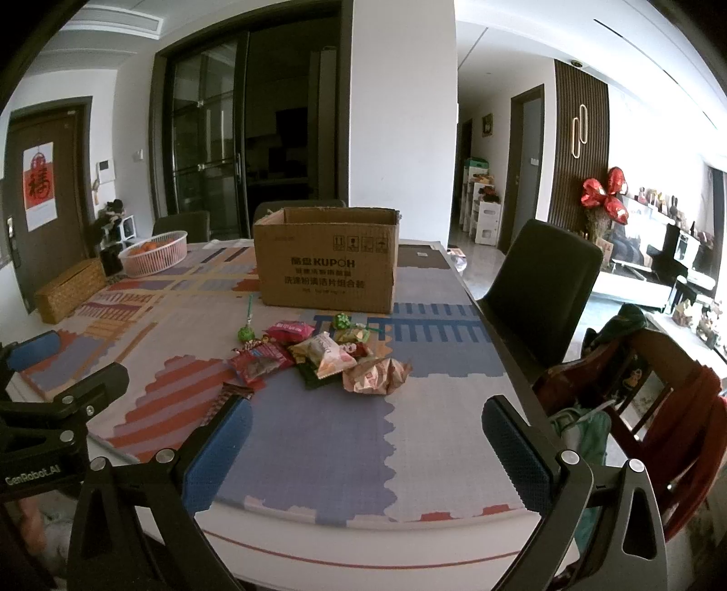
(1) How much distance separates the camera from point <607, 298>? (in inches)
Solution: 86.2 inches
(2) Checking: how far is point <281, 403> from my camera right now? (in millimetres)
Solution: 298 millimetres
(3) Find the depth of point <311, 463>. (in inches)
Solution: 9.2 inches
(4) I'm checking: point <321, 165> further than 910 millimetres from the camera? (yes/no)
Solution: yes
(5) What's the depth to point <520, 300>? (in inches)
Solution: 30.7 inches
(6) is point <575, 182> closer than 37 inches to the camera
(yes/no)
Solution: no
